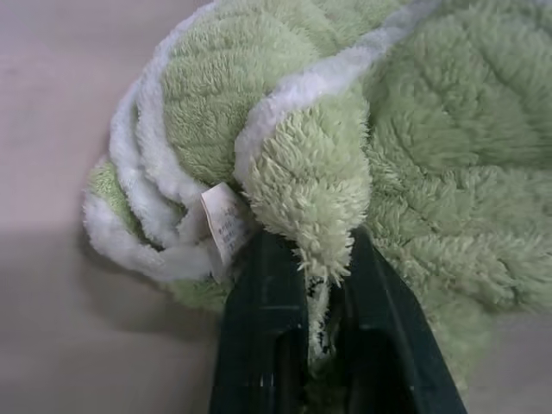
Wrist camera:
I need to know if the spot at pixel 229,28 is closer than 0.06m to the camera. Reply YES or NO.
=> NO
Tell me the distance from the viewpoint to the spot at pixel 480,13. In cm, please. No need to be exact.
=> Looks like 7cm.
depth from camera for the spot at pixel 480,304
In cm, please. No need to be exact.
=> It's about 8cm away.
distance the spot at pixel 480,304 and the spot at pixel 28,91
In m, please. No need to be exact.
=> Somewhere around 0.16m.
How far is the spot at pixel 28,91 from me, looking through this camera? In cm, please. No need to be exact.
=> About 12cm.
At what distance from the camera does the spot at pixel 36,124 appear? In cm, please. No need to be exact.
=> The depth is 12cm.
